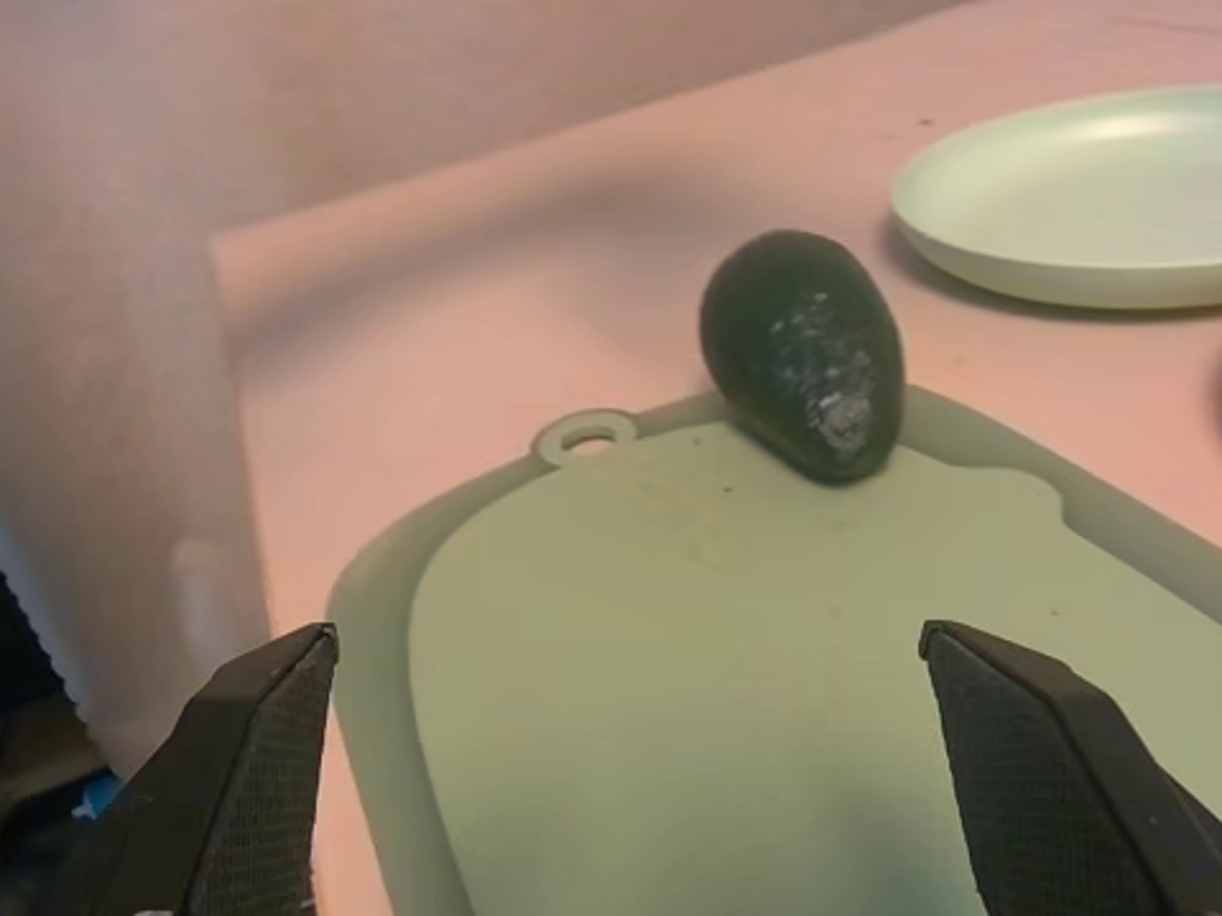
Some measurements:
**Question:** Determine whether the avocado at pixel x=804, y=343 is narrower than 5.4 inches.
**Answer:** yes

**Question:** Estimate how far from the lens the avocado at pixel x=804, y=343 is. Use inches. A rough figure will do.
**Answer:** The depth is 12 inches.

